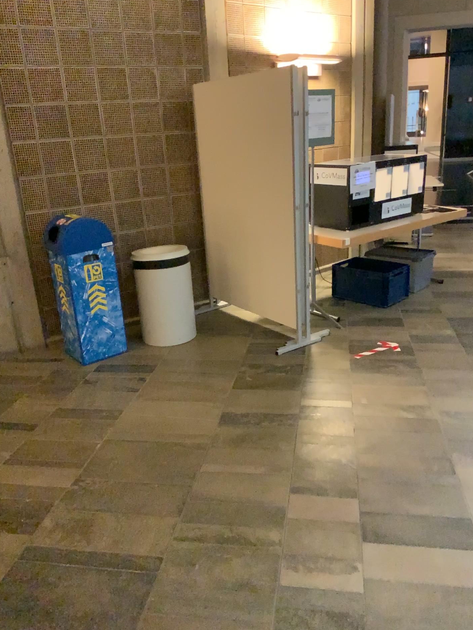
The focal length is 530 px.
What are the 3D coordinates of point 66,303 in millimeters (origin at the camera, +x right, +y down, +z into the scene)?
(-1260, -83, 3955)

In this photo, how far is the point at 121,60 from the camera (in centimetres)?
409

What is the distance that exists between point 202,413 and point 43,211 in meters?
2.07

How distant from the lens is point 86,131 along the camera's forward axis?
161 inches

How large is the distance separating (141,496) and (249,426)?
768 mm

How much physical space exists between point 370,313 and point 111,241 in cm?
224

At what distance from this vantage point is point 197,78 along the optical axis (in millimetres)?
4467

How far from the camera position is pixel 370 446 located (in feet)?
8.91

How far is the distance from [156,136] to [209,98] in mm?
544

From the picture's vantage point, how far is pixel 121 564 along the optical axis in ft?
6.81

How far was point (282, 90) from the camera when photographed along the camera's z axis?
11.4 feet

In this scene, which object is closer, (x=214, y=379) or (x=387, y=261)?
(x=214, y=379)

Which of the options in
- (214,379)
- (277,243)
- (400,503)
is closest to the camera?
(400,503)

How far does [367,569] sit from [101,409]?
1877mm

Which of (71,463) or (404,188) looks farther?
(404,188)

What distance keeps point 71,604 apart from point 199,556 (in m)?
0.49

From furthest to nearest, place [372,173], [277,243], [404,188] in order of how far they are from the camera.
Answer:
[404,188]
[372,173]
[277,243]

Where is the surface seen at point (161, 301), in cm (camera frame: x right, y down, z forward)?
(-57, -10, 406)

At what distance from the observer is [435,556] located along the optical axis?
201cm

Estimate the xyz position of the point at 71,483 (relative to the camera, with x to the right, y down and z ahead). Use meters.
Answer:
(-0.79, 0.81, 2.57)

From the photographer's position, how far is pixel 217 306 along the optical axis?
4.84 meters

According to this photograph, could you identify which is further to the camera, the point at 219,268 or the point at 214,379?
the point at 219,268

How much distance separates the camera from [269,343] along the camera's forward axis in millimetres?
4054
